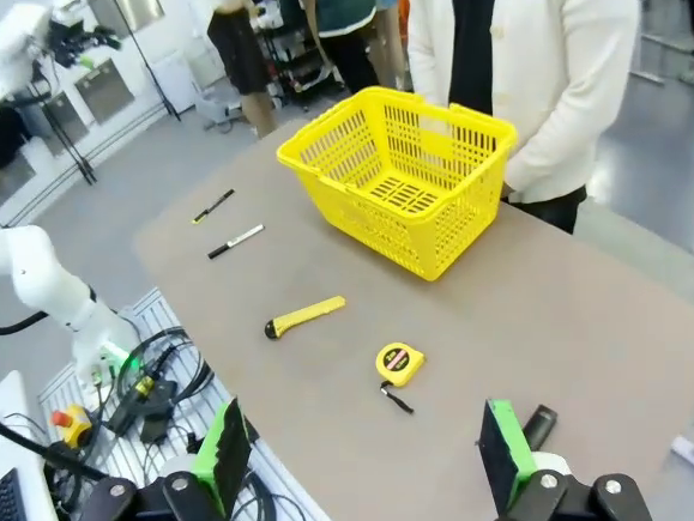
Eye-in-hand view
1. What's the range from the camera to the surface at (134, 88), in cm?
roughly 386.7 cm
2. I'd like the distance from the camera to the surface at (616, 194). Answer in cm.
roughly 188.2 cm
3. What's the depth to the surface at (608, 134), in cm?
roughly 219.1 cm
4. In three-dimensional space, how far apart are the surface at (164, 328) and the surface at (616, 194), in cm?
roughly 206.6 cm
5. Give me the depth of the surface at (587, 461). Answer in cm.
roughly 45.4 cm
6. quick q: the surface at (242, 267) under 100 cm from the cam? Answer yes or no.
yes
